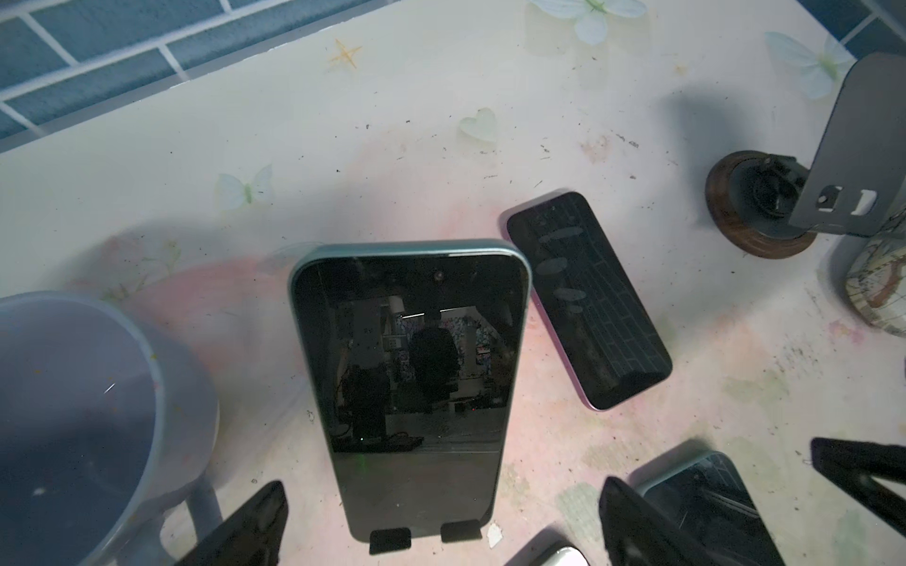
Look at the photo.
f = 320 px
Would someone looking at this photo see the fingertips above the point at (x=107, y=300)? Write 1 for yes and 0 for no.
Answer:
0.
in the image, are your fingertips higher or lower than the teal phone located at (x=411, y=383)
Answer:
The fingertips are lower in the image.
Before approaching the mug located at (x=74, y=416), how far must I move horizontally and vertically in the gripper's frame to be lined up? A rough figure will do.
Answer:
It's 8 inches left and 2 inches down in the gripper's frame.
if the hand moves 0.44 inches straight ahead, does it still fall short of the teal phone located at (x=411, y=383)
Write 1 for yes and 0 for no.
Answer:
1
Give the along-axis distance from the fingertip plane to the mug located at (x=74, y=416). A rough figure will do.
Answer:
The mug located at (x=74, y=416): 3 inches.
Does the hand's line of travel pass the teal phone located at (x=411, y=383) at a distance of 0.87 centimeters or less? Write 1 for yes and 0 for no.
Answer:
0
